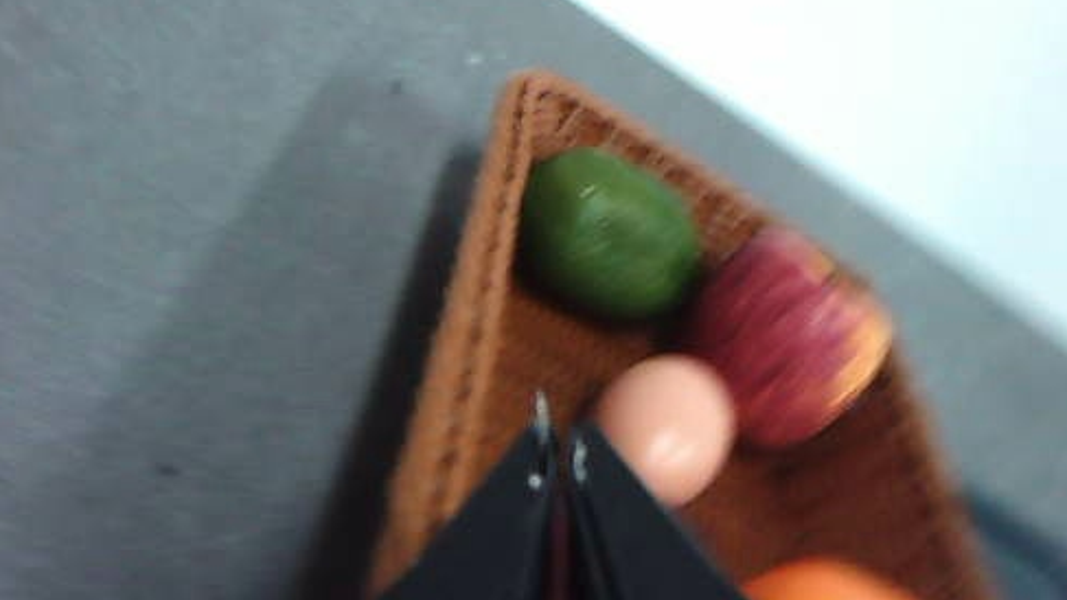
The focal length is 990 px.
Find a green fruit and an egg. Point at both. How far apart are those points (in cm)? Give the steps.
Green fruit: at (612, 244), depth ≈ 35.7 cm
Egg: at (664, 412), depth ≈ 30.3 cm
Gap across the image ≈ 5.2 cm
Depth gap = 35.7 - 30.3 = 5.4 cm
Distance = √(gap across the image² + depth gap²) = √(5.2² + 5.4²) = 7.5 cm
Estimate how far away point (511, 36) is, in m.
0.604
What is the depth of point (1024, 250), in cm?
85.0
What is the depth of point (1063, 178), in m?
0.814
